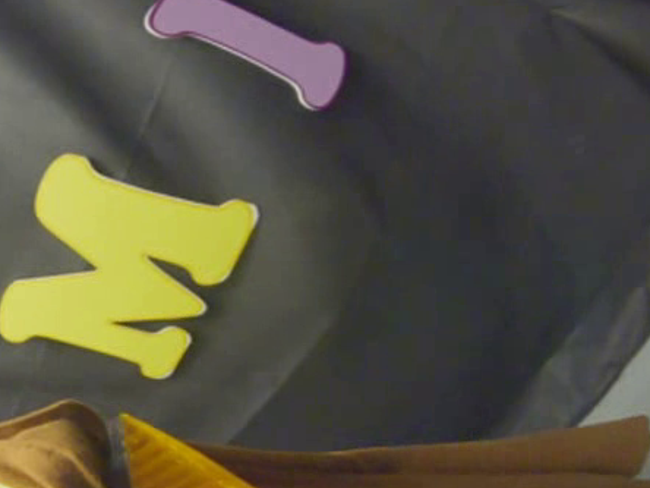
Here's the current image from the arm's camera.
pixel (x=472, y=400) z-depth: 94.2 centimetres
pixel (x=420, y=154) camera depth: 73.1 centimetres
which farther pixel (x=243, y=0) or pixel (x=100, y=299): Pixel (x=100, y=299)
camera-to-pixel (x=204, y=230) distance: 71.2 centimetres
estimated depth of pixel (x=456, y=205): 77.0 centimetres
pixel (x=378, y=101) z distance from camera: 69.0 centimetres
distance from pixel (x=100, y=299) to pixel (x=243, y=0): 58.7 centimetres
